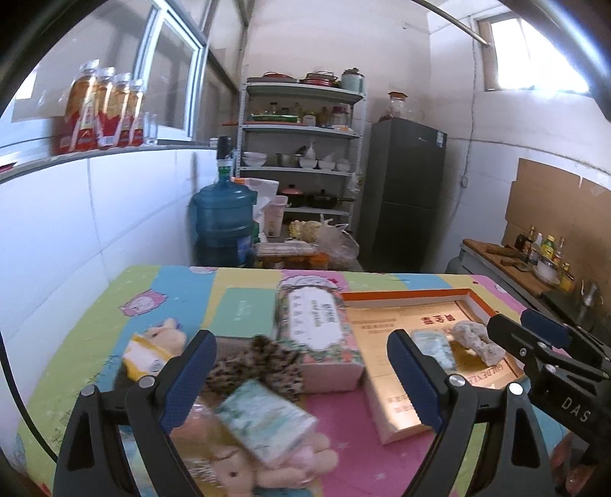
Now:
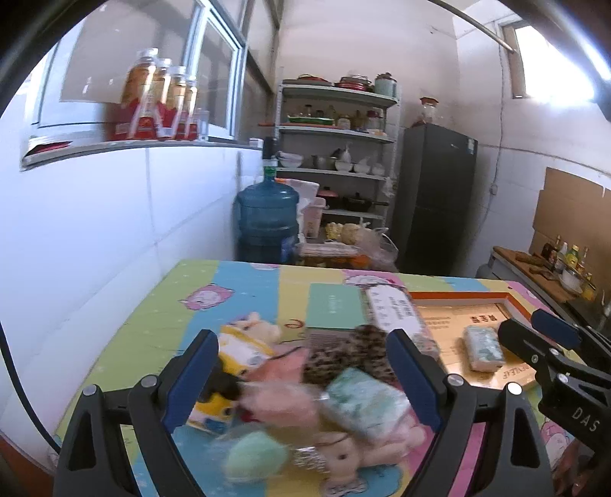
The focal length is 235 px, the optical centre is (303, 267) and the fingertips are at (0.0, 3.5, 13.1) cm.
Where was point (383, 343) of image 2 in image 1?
[279, 357]
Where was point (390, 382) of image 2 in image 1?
[293, 399]
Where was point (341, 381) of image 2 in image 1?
[236, 394]
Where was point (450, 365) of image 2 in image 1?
[379, 377]
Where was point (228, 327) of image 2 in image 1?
[135, 334]
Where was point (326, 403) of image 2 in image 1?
[219, 416]
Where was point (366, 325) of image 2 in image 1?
[258, 336]
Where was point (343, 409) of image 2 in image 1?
[234, 424]
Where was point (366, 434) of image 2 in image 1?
[255, 454]
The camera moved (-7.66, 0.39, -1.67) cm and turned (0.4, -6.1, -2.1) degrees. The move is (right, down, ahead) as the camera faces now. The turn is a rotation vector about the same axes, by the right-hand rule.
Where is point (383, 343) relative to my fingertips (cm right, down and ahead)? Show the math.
Same point in image 1: (279, 357)
Lens distortion: too large to triangulate
Depth ~ 19.9 cm
Right of the camera ~ 7.4 cm
Down from the camera ~ 7.0 cm
From the fingertips = (right, down, depth) - fingertips = (7.4, 7.0, 19.9) - (0.0, 3.5, 13.1) = (7.4, 3.5, 6.8) cm
Would the fingertips close on that exact spot? no
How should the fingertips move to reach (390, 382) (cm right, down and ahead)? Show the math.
Same point in image 1: (293, 399)
Lens distortion: too large to triangulate
Depth ~ 19.4 cm
Right of the camera ~ 8.4 cm
Down from the camera ~ 11.1 cm
From the fingertips = (right, down, depth) - fingertips = (8.4, 11.1, 19.4) - (0.0, 3.5, 13.1) = (8.4, 7.6, 6.3) cm
Would the fingertips close on that exact spot? no
